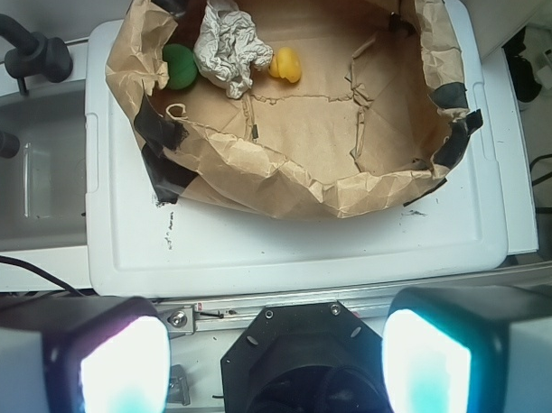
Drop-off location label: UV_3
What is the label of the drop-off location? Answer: The drop-off location label is UV_3.
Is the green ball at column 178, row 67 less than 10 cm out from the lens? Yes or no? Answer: No
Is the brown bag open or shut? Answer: The brown bag is open.
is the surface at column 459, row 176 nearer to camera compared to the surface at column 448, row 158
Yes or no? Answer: No
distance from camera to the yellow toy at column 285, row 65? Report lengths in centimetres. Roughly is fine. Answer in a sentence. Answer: The z-distance from the camera to the yellow toy at column 285, row 65 is 29 cm.
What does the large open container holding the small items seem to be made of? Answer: It seems to be made of brown paper, with pieces of black tape on it.
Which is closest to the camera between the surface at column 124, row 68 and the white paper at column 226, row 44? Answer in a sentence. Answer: Between the surface at column 124, row 68 and the white paper at column 226, row 44, the one that comes first in depth is the surface at column 124, row 68.
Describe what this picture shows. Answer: An open brown paper bag patched with black tape sits on a white plastic surface, holding a green round object, a crumpled ball of whitish paper and a small yellow toy, with parts of a gripper at the bottom and a grey sink to the left.
